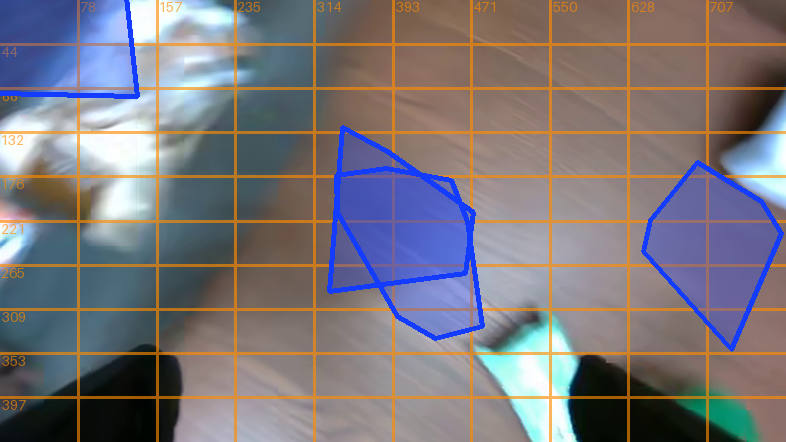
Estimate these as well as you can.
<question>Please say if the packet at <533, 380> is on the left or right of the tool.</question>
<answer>right</answer>
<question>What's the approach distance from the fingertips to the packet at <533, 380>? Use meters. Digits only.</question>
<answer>0.235</answer>
